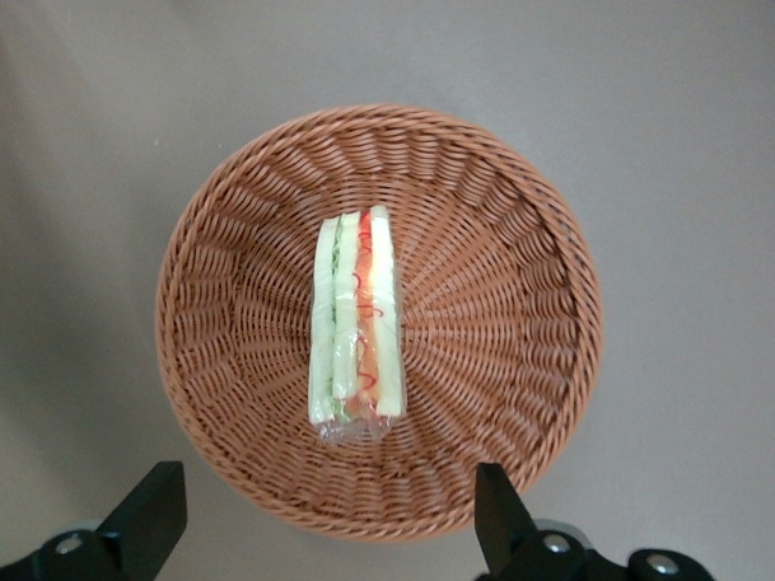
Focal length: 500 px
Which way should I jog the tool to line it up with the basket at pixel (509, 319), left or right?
Right
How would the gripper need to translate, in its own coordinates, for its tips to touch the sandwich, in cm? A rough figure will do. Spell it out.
Right by zero centimetres, then up by three centimetres, then forward by twelve centimetres
